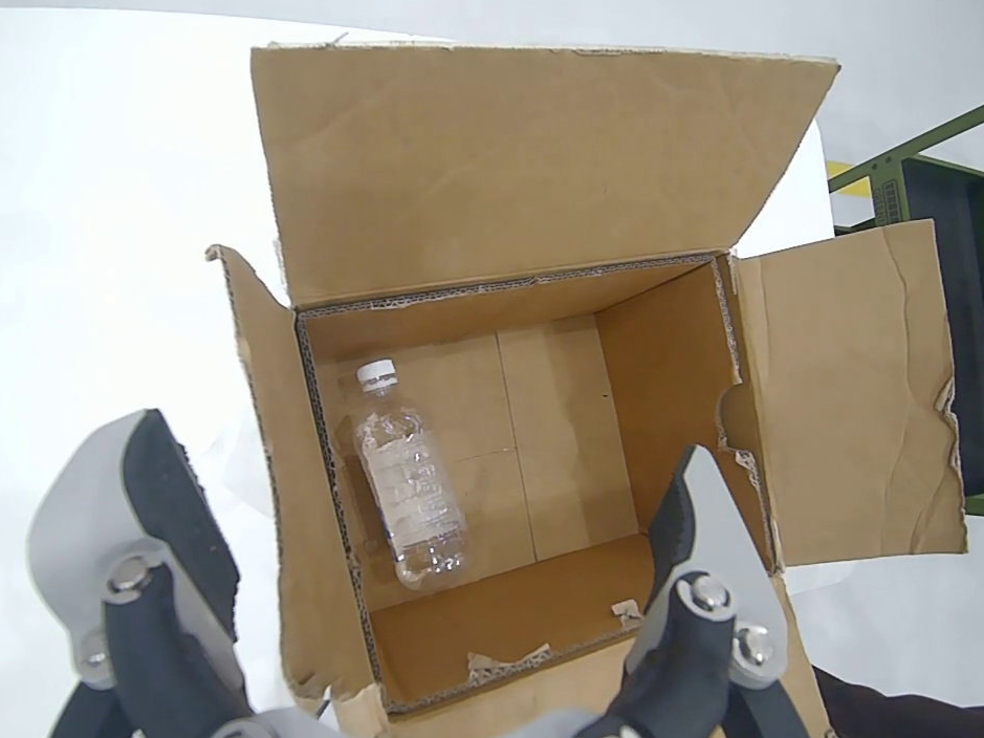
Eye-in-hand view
Is the bottle narrower than 4 centimetres or not? (Y/N) N.
With respect to the image's vertical axis, is the bottle displaced down or up from the cardboard box at (527, 225)? Down.
